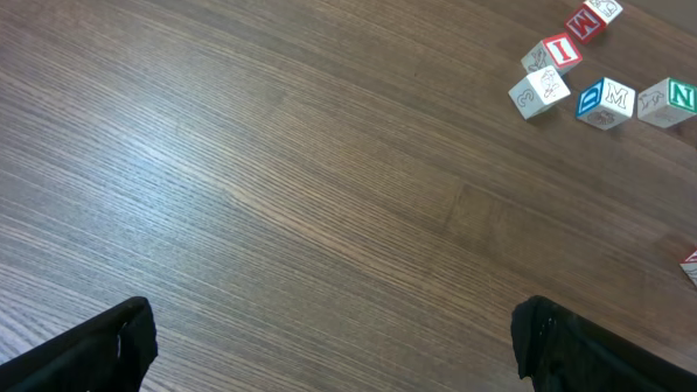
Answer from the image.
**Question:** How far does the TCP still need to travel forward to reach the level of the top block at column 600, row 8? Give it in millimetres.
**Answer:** Along the tool axis, the top block at column 600, row 8 sits beyond the tool tip by 316 millimetres.

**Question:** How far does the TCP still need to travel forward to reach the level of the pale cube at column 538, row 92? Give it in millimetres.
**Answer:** Along the tool axis, the pale cube at column 538, row 92 sits beyond the tool tip by 243 millimetres.

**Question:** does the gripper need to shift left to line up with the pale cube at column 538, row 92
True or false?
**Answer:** False

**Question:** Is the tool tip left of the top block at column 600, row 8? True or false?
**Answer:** True

